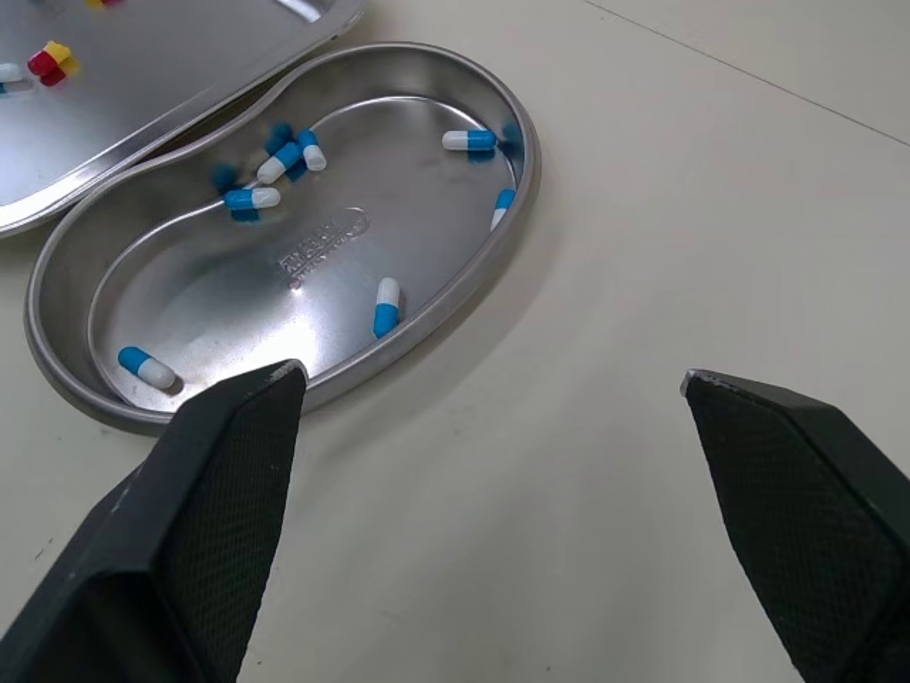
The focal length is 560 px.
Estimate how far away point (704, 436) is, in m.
0.098
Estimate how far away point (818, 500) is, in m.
0.067
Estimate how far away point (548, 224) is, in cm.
20.8
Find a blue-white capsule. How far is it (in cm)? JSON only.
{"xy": [134, 359], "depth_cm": 17.6}
